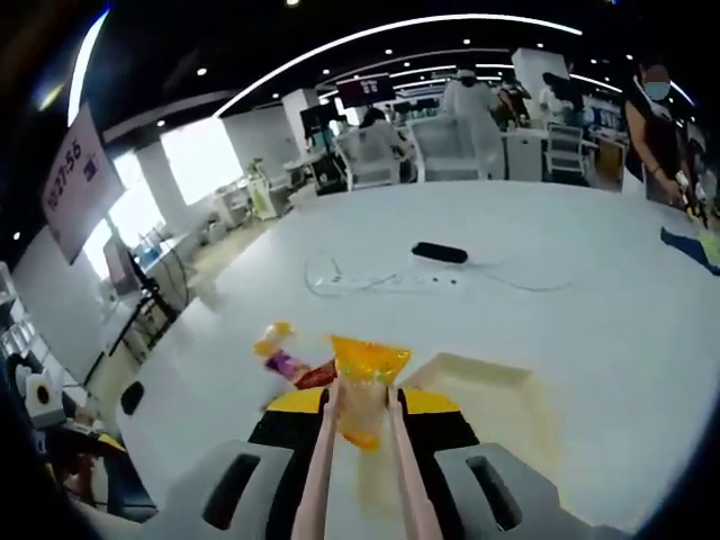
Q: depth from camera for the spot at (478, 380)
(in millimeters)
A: 240 millimeters
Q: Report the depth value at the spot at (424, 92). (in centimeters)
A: 476.2 centimeters
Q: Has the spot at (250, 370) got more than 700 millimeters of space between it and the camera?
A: No
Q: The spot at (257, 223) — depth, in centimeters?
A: 380.4 centimeters
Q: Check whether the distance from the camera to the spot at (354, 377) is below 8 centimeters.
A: No
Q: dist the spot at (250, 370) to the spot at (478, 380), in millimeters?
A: 349 millimeters
